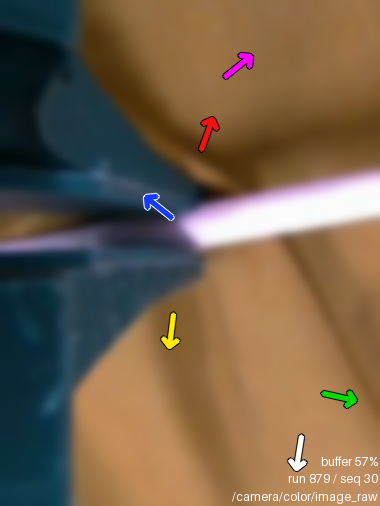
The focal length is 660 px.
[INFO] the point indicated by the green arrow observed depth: 15.6 cm
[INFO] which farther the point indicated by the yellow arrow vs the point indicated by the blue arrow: The point indicated by the yellow arrow
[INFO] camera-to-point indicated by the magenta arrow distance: 14.0 cm
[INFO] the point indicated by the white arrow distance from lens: 16.0 cm
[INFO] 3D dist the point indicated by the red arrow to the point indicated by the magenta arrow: 1.6 cm
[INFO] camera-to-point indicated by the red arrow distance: 14.4 cm
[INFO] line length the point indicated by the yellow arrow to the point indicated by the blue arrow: 6.0 cm
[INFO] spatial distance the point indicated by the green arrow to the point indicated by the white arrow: 2.2 cm
